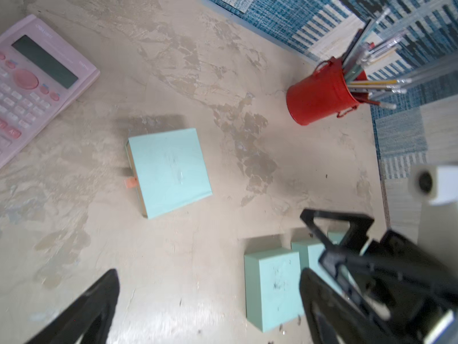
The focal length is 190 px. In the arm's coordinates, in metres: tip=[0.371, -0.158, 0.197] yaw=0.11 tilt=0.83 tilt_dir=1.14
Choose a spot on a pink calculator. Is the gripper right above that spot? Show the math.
Pink calculator: at (10, 95)
Where the gripper would land: (143, 236)
Offset right in the image ≈ -0.138 m
Offset up in the image ≈ 0.132 m
Image right, in the arm's axes = (cos(yaw), sin(yaw)) = (cos(0.11), sin(0.11)) = (0.994, 0.110)
Image up, in the arm's axes = (-sin(yaw), cos(yaw)) = (-0.110, 0.994)
Move = offset right × image right + offset up × image up = -0.138 × (0.994, 0.110) + 0.132 × (-0.110, 0.994) = (-0.152, 0.116) m
New position = tip + move = (0.371, -0.158) + (-0.152, 0.116) = (0.219, -0.042) m
Length of the move = √((-0.152)² + 0.116²) = 0.191 m
Lined up (within 0.02 m)? 0.191 ≥ 0.02, so no
